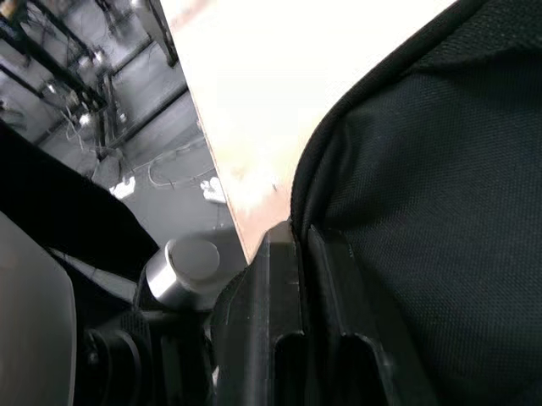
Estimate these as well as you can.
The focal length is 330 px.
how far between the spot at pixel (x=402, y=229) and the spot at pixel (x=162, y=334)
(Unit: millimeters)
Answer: It's about 249mm.
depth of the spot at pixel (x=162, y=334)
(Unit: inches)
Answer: Somewhere near 10.9in.
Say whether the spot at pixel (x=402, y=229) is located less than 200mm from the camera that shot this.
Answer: yes
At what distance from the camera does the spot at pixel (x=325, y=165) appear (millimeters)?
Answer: Around 95mm.
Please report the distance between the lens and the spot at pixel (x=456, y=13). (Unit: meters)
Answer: Around 0.085m.
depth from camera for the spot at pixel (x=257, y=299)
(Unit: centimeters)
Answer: 6.5cm from the camera.
